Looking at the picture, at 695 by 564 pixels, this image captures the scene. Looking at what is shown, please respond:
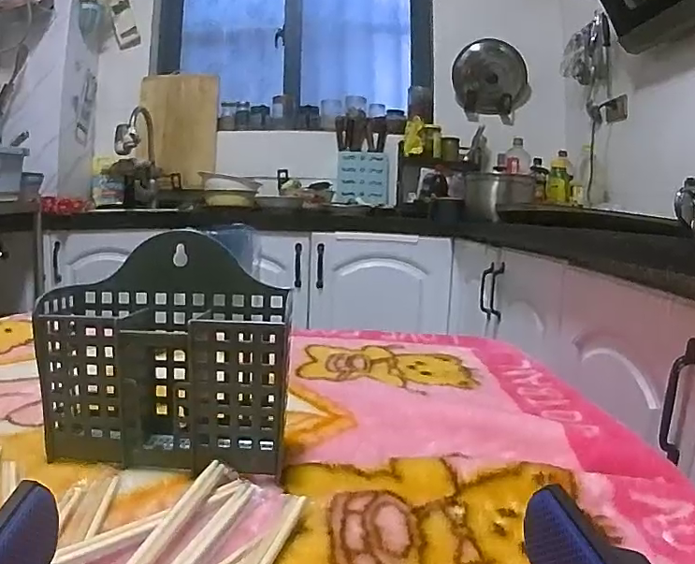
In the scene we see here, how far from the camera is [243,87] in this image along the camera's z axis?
7.461 ft

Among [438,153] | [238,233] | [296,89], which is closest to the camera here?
[238,233]

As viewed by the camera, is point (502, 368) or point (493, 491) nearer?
point (493, 491)

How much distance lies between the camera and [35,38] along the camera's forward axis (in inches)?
71.22

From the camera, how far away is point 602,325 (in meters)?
0.691

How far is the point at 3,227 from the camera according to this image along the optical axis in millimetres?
1592

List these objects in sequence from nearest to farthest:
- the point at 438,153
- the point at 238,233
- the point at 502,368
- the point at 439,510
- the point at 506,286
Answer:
the point at 439,510
the point at 502,368
the point at 506,286
the point at 238,233
the point at 438,153

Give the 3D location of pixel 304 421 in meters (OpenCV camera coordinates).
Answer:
(-0.036, 0.118, 0.479)

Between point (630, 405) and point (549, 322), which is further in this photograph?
point (549, 322)

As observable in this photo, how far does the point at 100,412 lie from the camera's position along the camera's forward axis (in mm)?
360

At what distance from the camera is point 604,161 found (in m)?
1.789

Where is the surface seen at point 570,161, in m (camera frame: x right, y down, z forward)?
(0.844, -0.463, 2.030)

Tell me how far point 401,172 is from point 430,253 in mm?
583

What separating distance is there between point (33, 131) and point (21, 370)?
5.416 ft

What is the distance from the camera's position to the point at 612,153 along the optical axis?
1736mm

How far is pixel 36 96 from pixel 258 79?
35.45 inches

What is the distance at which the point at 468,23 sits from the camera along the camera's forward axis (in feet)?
6.965

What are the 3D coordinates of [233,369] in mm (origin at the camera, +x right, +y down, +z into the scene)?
(-73, 56, 359)

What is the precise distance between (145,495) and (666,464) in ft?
1.269

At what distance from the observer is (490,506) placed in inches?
13.60

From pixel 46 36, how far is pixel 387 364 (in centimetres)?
192.9

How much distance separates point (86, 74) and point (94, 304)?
201.2 centimetres

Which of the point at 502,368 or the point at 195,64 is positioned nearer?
the point at 502,368
